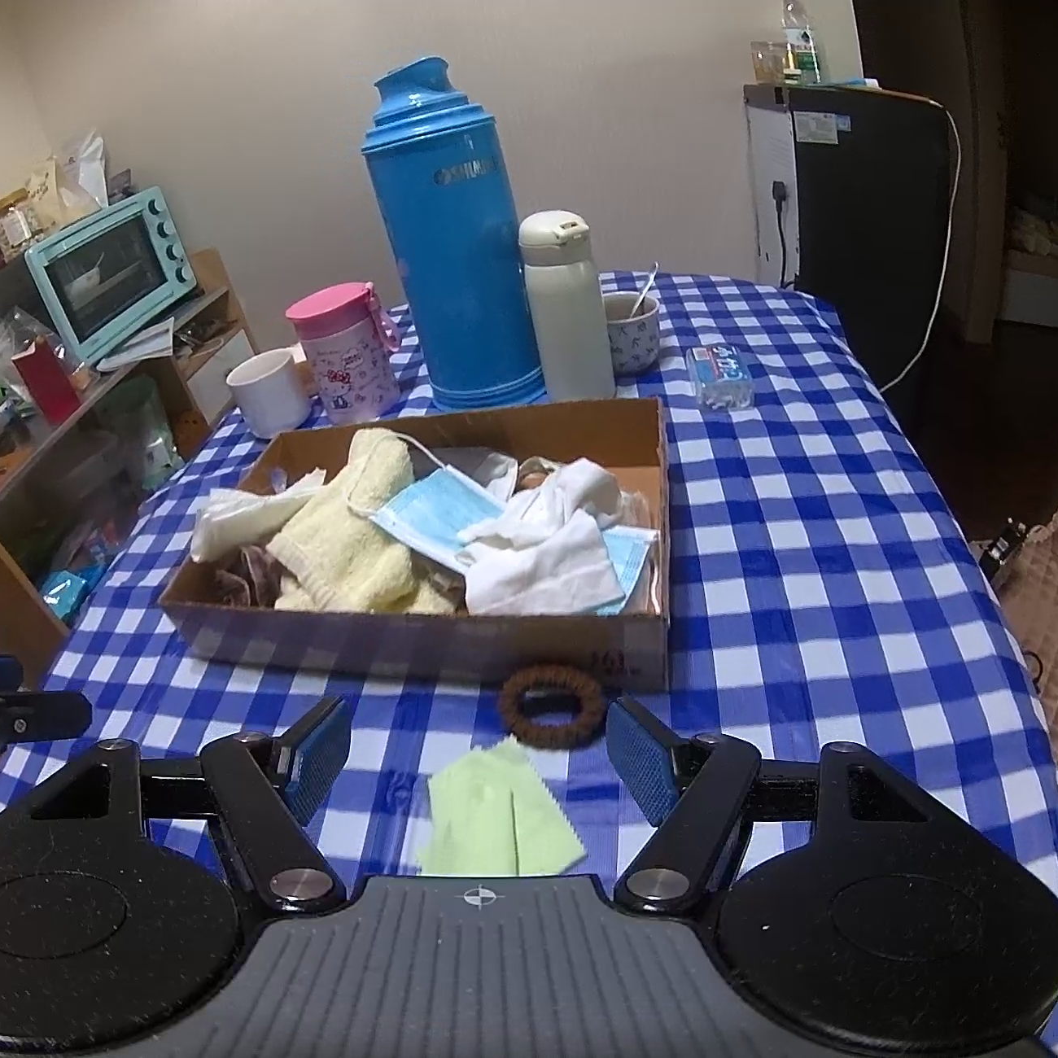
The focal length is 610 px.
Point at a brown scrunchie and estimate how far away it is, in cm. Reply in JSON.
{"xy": [541, 677], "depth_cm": 32.0}
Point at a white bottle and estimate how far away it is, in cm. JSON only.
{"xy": [563, 291], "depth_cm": 48.1}
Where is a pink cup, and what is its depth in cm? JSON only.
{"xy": [347, 332], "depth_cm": 57.9}
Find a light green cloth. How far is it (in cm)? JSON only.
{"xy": [496, 820], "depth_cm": 28.6}
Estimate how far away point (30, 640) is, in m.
0.838
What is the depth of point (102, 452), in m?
1.115
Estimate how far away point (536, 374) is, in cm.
58.7
